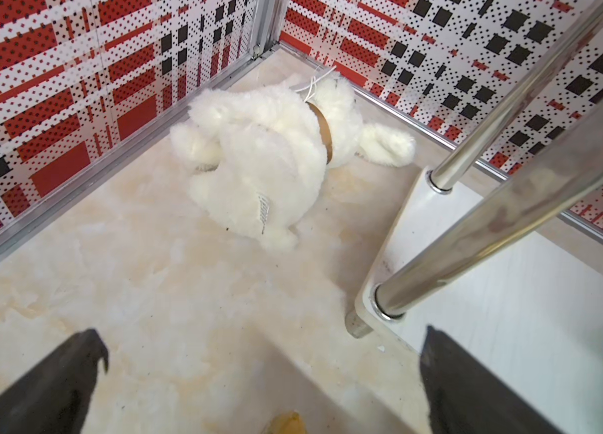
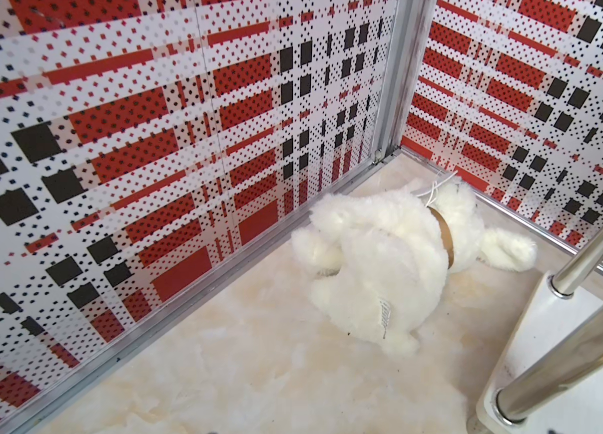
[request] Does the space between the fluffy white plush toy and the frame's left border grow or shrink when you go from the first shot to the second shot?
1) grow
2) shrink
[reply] 1
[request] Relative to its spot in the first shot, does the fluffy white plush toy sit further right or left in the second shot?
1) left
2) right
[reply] 2
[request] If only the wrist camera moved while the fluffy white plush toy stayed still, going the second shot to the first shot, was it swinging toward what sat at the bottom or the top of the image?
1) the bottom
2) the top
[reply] 1
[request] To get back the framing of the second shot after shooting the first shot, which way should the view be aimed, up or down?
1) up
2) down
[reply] 1
